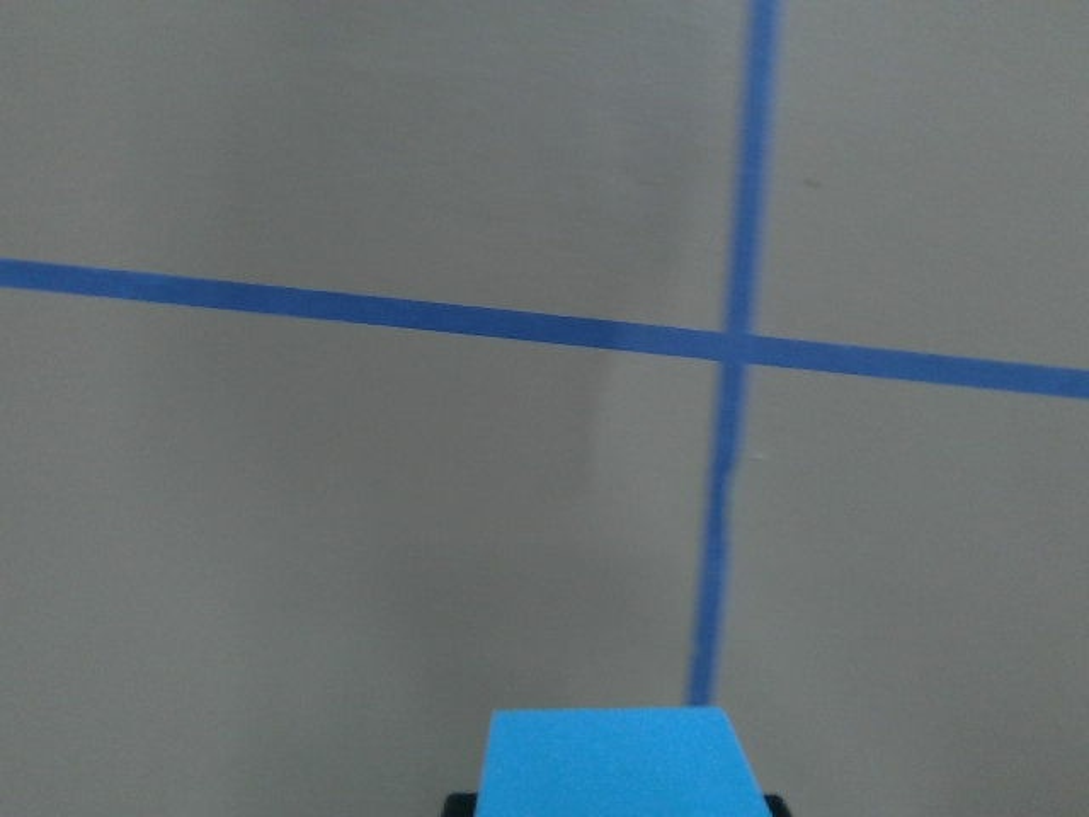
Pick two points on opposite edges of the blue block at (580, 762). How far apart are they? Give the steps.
Real size: about 5.0 cm
Edge pixels: (485, 762), (746, 762)
Apparent size = 746 - 485 = 261 px
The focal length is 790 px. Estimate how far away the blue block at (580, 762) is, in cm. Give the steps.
Depth = focal length * real size / apparent size = 790 * 5.0 / 261 = 15.1 cm
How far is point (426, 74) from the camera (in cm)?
27.0
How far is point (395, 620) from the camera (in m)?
0.308
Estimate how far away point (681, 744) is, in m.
0.157
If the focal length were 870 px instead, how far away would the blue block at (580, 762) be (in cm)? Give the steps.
Depth = focal length * real size / apparent size = 870 * 5.0 / 261 = 16.7 cm
